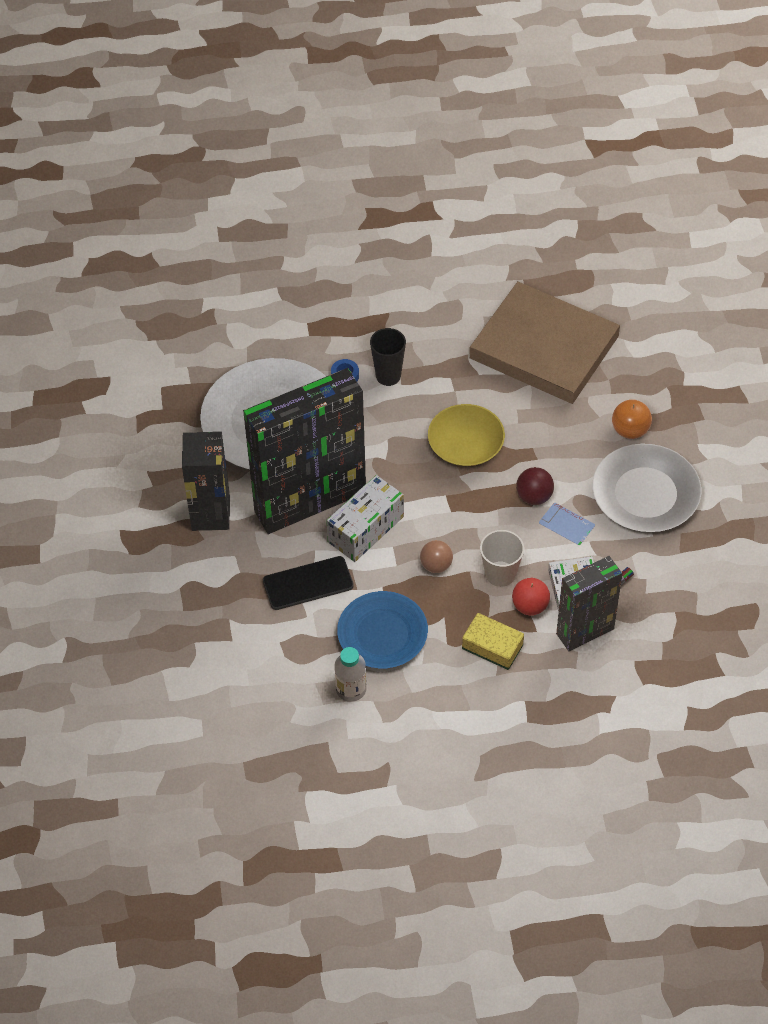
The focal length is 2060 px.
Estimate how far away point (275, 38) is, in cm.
435.2
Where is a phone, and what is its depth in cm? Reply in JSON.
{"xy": [308, 583], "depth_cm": 355.7}
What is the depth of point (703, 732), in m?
3.391
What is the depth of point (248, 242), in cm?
402.2
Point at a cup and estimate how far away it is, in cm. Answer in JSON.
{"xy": [388, 355], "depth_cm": 372.7}
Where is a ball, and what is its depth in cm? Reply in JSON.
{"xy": [535, 486], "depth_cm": 360.5}
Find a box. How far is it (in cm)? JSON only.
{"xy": [588, 603], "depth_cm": 338.2}
